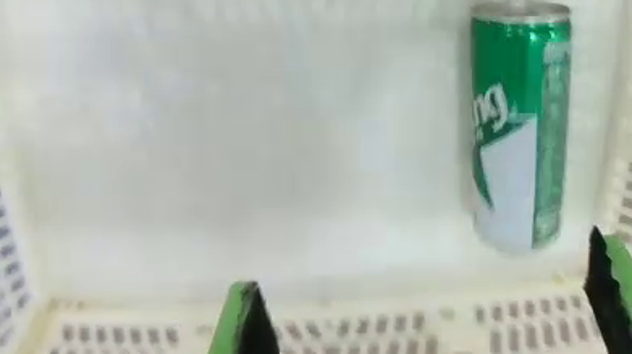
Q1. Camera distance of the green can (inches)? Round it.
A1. 11

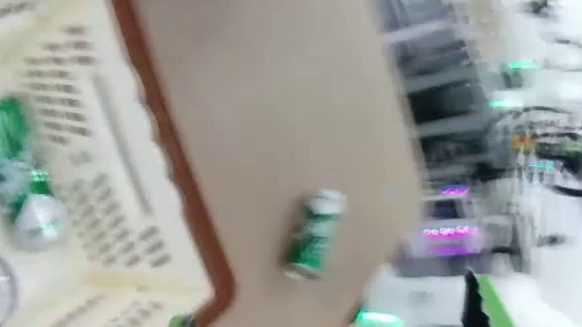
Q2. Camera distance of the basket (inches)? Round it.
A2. 12

